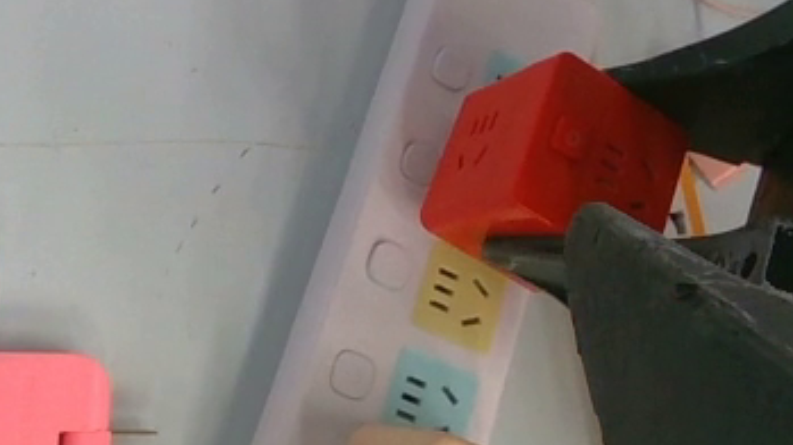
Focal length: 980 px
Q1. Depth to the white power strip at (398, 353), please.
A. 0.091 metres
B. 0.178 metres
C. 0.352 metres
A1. C

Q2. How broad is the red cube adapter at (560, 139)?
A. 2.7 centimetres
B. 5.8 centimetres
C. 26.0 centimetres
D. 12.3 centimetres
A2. B

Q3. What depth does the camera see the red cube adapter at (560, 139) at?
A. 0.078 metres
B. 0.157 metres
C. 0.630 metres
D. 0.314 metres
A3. D

